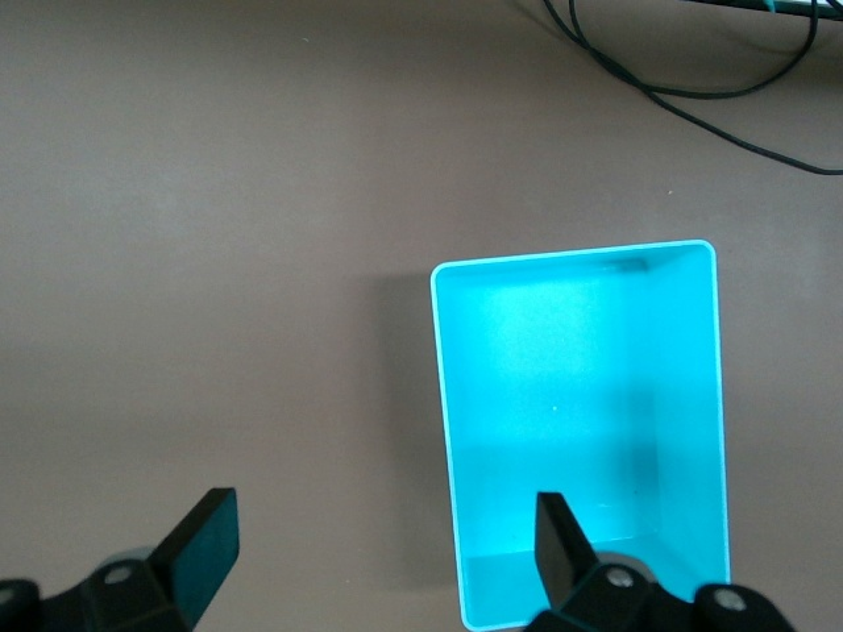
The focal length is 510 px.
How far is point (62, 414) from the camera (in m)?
0.501
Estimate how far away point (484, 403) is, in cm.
52.1
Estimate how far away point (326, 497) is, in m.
0.520
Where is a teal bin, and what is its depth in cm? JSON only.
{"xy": [581, 356], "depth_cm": 52.4}
